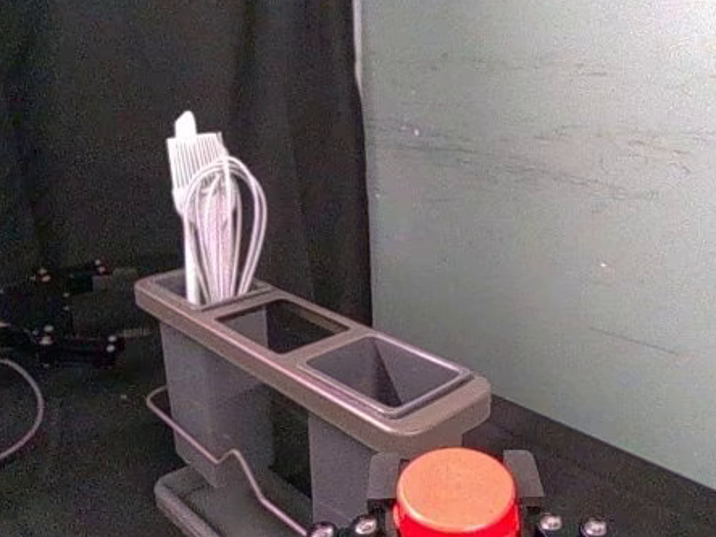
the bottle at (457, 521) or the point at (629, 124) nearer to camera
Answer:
The nearer one is the bottle at (457, 521).
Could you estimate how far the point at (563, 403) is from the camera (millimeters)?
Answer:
Maybe 875 millimeters.
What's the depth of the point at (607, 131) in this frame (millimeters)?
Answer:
731 millimeters or so.
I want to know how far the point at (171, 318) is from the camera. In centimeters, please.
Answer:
Roughly 36.6 centimeters from the viewpoint.
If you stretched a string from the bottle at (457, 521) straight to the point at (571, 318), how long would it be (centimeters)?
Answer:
Best guess: 75.5 centimeters.
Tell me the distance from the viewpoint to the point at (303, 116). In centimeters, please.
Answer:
Around 98.6 centimeters.
